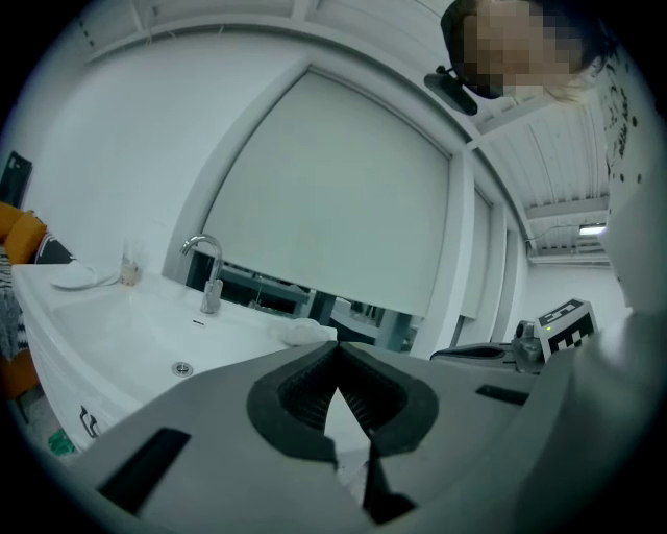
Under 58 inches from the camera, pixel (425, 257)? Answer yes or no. Yes
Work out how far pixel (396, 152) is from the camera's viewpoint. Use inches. 38.6 inches
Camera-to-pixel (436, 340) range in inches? 37.3 inches
